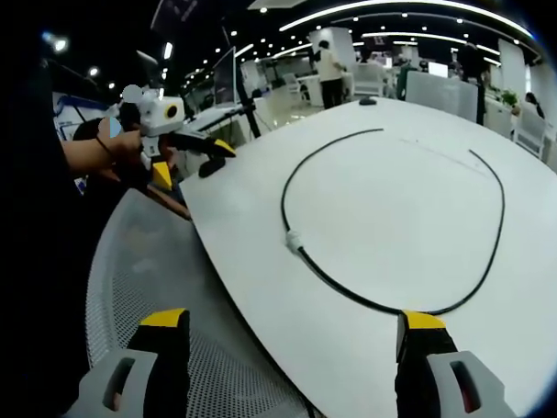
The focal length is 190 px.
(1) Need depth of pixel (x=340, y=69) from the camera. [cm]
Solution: 271.8 centimetres
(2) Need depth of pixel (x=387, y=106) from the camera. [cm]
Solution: 77.4 centimetres
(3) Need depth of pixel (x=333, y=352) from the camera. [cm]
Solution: 15.9 centimetres
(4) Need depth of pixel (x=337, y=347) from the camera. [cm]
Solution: 16.2 centimetres
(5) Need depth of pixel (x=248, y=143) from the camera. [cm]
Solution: 71.5 centimetres
